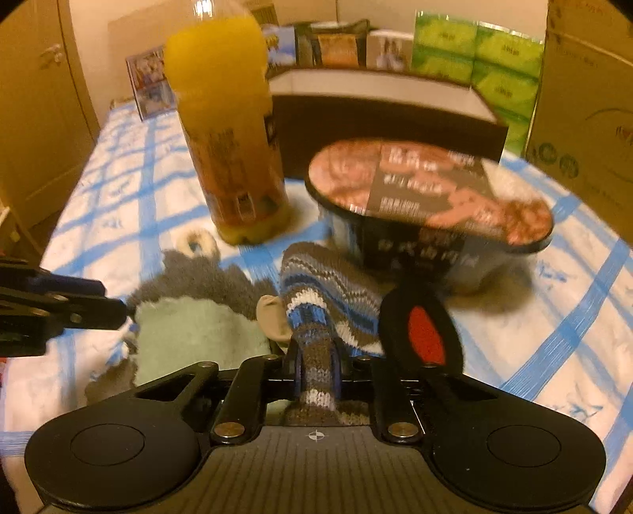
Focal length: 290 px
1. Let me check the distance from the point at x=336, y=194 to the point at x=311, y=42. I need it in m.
About 0.717 m apart.
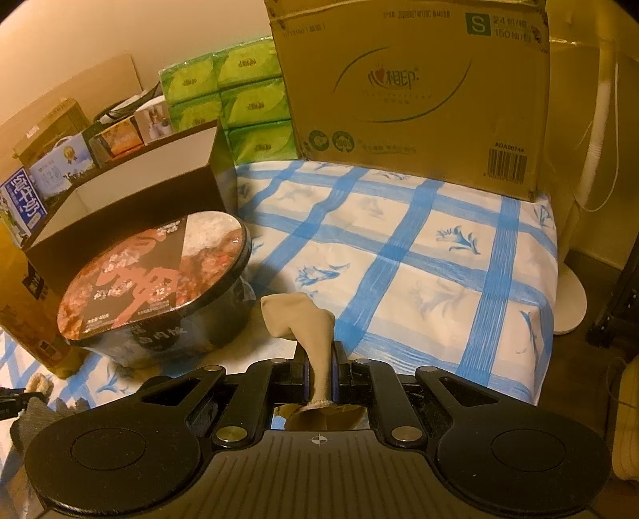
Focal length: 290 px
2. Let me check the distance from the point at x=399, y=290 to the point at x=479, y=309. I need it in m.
About 0.079 m apart.
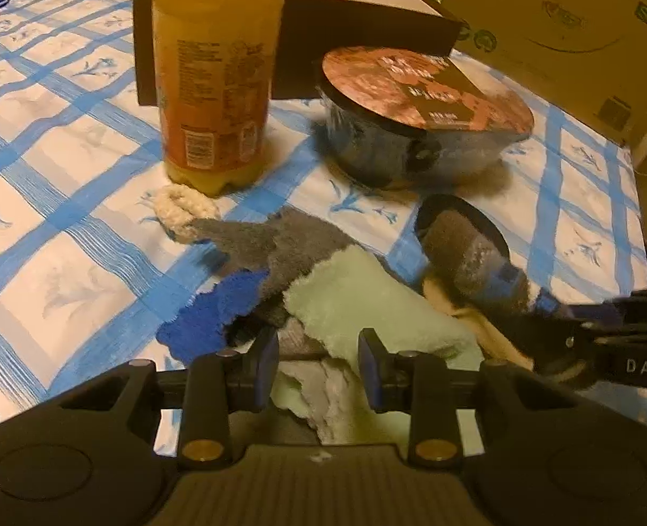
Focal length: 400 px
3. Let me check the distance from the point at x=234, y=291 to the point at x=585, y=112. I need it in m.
About 0.660 m apart.
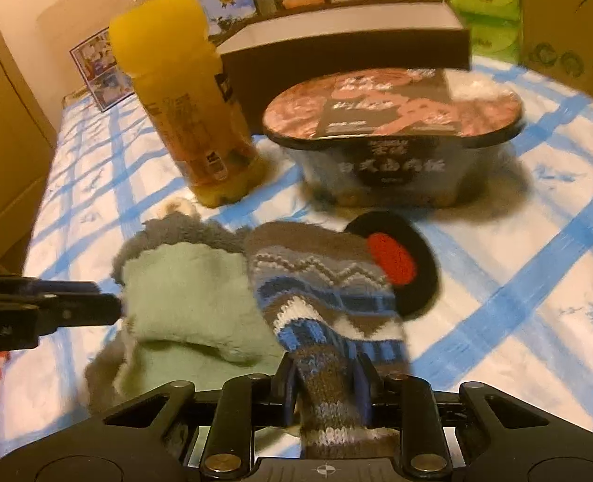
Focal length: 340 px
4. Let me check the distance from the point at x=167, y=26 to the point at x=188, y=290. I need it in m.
About 0.214 m apart.
